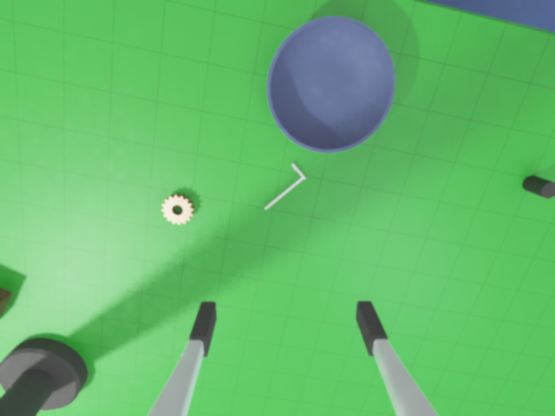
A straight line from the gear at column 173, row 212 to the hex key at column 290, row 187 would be 11.5 centimetres long.
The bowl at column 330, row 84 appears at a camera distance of 29.5 centimetres.
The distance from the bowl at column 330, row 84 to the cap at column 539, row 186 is 21.3 centimetres.
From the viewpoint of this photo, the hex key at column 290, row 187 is 32.6 centimetres away.
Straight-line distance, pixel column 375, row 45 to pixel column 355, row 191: 12.9 centimetres.
